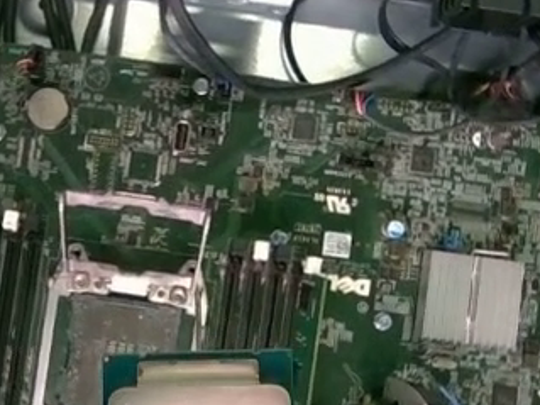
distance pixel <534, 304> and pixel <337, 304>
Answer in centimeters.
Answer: 9.3
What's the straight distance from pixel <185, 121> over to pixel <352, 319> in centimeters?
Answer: 12.2
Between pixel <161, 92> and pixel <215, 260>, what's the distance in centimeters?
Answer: 8.4
